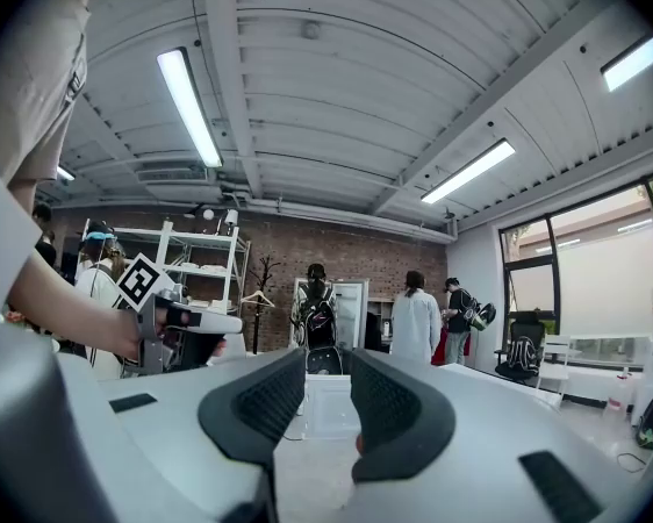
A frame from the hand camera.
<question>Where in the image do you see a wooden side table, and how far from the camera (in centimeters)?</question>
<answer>There isn't a wooden side table in this view.</answer>
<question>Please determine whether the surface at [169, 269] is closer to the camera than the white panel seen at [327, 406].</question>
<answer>No.</answer>
